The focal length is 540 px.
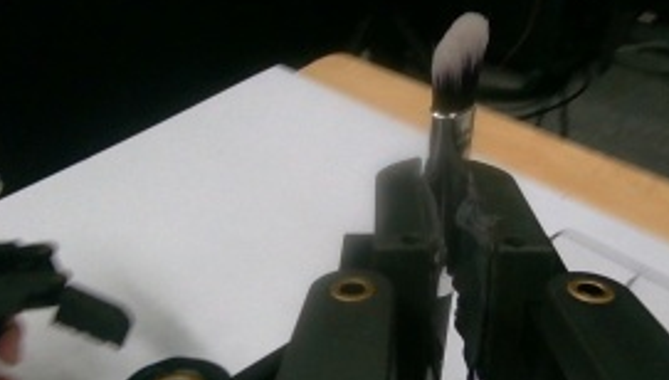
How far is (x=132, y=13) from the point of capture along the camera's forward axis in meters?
1.115

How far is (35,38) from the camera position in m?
0.987

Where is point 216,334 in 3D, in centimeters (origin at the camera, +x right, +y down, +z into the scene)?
(-8.1, 10.0, 38.4)

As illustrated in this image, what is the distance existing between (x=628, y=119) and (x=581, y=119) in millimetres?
139

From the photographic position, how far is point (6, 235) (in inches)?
19.53

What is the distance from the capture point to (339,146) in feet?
1.763

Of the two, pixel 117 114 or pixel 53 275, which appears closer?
pixel 53 275

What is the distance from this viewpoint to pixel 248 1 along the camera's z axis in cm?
135.0

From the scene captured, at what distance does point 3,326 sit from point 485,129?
45.0 centimetres

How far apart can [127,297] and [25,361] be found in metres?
0.074

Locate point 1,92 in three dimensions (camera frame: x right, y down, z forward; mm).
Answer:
(-567, -168, 972)

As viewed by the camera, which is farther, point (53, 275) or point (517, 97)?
point (517, 97)

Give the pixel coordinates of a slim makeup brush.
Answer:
(455, 90)

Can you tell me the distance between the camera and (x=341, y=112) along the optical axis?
0.587m

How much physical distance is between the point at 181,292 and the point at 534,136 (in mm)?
371

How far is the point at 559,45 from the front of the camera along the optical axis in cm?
161.7

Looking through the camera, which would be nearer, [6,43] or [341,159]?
[341,159]

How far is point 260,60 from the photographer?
4.766 feet
